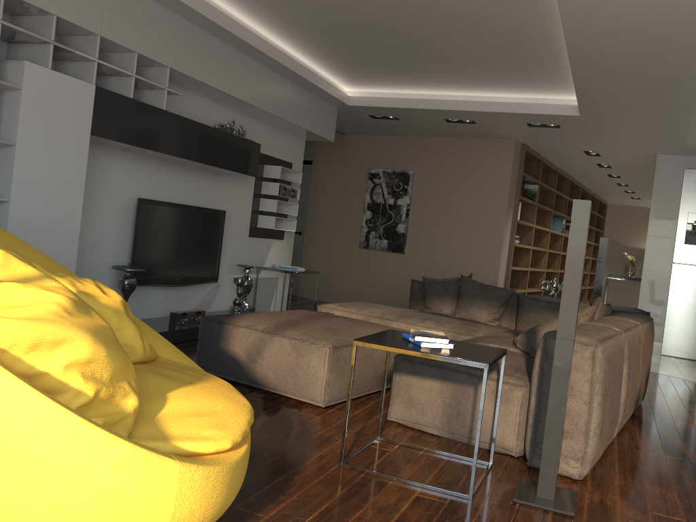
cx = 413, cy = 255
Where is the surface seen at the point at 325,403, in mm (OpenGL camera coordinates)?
(-500, -843, -3398)

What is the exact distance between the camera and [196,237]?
5335mm

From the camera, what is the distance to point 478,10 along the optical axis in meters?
4.20

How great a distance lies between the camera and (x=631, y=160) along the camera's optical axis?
26.9ft

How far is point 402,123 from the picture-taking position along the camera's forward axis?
7529mm

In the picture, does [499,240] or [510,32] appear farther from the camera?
[499,240]

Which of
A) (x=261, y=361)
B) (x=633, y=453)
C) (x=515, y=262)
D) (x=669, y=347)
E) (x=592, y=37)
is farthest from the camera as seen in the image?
(x=515, y=262)

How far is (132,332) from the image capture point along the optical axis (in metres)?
2.19

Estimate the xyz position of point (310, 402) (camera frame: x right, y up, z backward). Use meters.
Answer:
(-0.59, -0.84, -3.43)

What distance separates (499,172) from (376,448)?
17.7 ft

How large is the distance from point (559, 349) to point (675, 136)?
4.88m

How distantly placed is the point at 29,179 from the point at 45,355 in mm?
2625

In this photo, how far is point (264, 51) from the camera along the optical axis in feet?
17.0

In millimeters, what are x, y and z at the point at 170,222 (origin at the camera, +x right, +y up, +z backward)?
(-2036, 272, -5014)

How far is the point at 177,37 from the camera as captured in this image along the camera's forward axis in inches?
177

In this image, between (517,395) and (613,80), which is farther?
(613,80)

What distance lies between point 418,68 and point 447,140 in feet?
7.82

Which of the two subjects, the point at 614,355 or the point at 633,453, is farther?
the point at 633,453

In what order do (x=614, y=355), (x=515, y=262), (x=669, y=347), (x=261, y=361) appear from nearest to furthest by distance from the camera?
1. (x=614, y=355)
2. (x=261, y=361)
3. (x=669, y=347)
4. (x=515, y=262)

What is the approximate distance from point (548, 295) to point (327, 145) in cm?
467

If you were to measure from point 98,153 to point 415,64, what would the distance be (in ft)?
9.35

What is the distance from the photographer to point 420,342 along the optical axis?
8.56ft

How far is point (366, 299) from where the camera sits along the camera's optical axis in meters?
8.58
